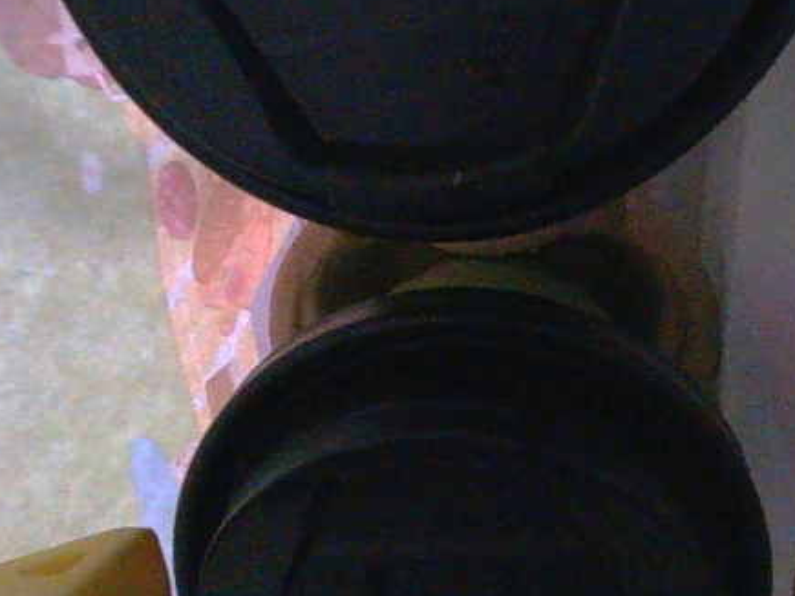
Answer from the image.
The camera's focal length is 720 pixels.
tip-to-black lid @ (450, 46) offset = 0.3 cm left / 6.4 cm up / 0.2 cm forward
